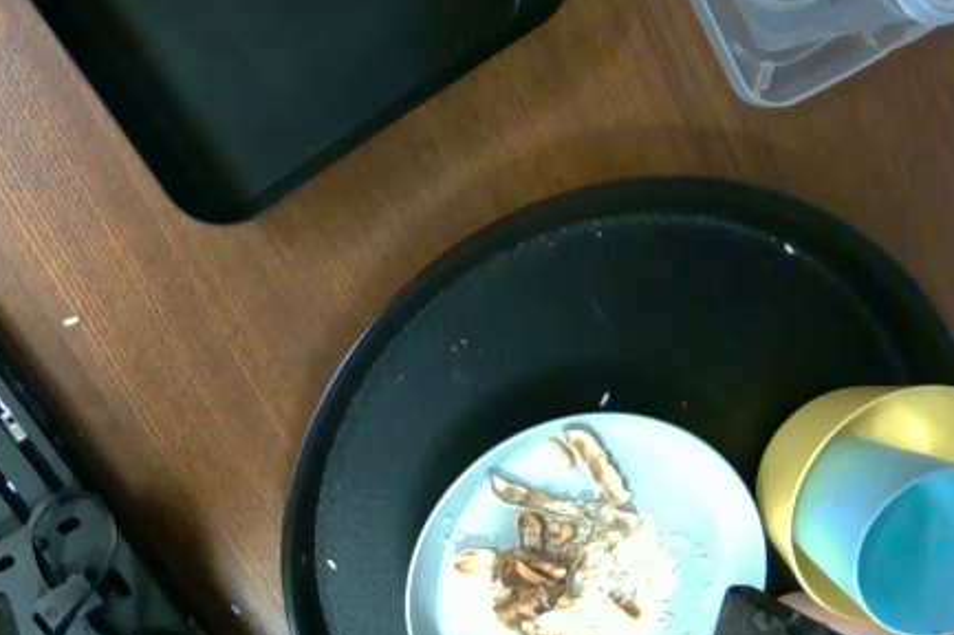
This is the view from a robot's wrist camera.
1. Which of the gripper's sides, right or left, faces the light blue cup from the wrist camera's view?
right
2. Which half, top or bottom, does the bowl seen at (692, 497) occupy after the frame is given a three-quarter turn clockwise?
top
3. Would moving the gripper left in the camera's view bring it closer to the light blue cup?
no
